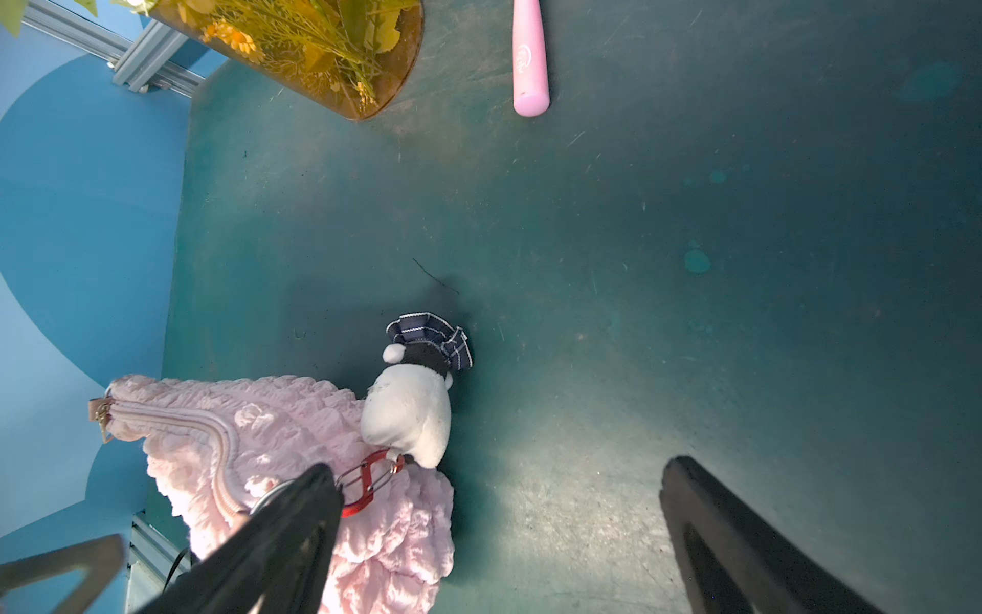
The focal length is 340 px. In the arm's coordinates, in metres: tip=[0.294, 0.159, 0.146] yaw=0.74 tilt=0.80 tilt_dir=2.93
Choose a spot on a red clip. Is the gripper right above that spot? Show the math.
Red clip: at (376, 457)
Going straight down, the gripper lands at: (608, 410)
Gap right in the image ≈ -0.118 m
Gap up in the image ≈ -0.025 m
Image right, in the arm's axes = (cos(yaw), sin(yaw)) = (cos(0.74), sin(0.74)) = (0.738, 0.674)
Image up, in the arm's axes = (-sin(yaw), cos(yaw)) = (-0.674, 0.738)
Move = gap right × image right + gap up × image up = -0.118 × (0.738, 0.674) + (-0.025) × (-0.674, 0.738) = (-0.070, -0.098) m
New position = tip + move = (0.294, 0.159) + (-0.070, -0.098) = (0.224, 0.061) m
Length of the move = √((-0.070)² + (-0.098)²) = 0.120 m
Lined up (within 0.02 m)? 0.120 ≥ 0.02, so no
